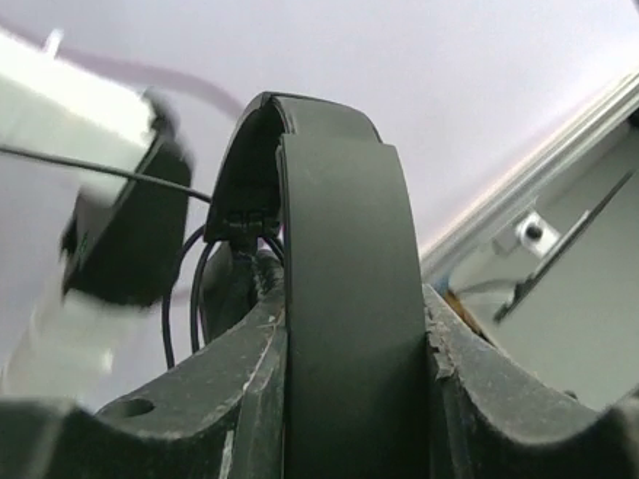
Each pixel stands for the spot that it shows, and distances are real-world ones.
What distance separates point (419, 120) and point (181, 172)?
0.462 metres

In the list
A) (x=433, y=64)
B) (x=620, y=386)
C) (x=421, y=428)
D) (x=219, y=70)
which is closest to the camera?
(x=421, y=428)

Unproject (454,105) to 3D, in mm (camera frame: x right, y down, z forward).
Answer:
(175, -172, 792)

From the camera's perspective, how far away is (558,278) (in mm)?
4096

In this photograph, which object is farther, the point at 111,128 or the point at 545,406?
the point at 111,128

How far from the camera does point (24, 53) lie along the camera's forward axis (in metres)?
0.364

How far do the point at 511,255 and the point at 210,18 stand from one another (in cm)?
49.6

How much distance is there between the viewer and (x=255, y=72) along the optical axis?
0.725m

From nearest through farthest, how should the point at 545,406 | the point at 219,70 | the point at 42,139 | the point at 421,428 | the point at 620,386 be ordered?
the point at 545,406 → the point at 421,428 → the point at 42,139 → the point at 219,70 → the point at 620,386

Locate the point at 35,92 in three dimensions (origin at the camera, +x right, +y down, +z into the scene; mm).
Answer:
(-157, -82, 358)

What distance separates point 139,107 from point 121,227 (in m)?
0.080

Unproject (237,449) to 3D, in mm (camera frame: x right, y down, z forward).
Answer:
(-10, 27, 83)

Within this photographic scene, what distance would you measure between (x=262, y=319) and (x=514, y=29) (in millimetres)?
749

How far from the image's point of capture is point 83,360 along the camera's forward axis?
47.2 cm

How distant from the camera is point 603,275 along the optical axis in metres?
3.885

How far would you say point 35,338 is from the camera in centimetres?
46.2

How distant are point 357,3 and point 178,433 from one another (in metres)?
0.713

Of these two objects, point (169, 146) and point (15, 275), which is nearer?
point (169, 146)

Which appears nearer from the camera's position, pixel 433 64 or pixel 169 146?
pixel 169 146

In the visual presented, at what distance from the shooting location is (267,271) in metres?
0.210

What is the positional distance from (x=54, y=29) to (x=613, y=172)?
4.376m

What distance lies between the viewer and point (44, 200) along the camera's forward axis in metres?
0.747

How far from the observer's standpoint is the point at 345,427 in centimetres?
10.4
